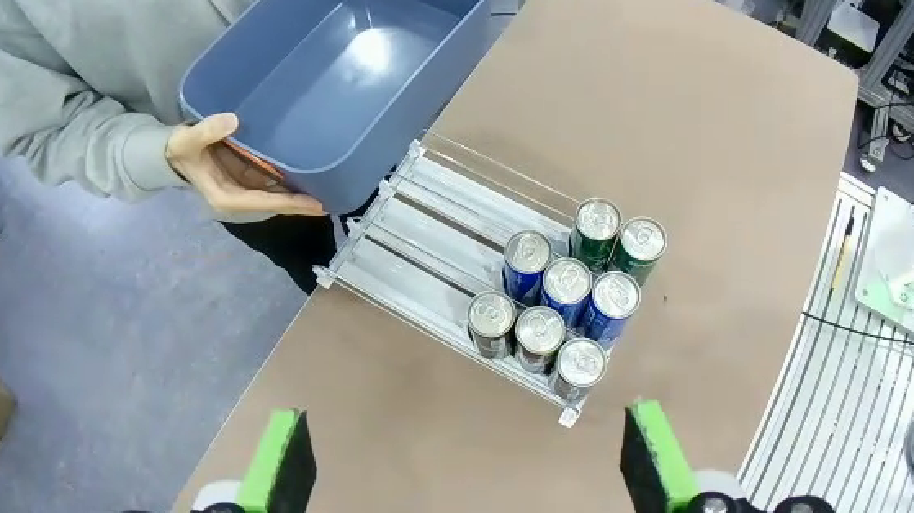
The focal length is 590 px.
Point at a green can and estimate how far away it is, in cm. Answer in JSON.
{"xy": [594, 232], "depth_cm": 62.6}
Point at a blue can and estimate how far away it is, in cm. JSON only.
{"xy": [617, 293], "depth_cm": 59.5}
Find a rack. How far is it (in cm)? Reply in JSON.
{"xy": [424, 249], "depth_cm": 77.8}
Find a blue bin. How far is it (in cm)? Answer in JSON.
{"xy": [347, 57], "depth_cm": 63.5}
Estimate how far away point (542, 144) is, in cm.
83.8
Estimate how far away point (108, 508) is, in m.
1.44
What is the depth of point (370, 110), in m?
0.60
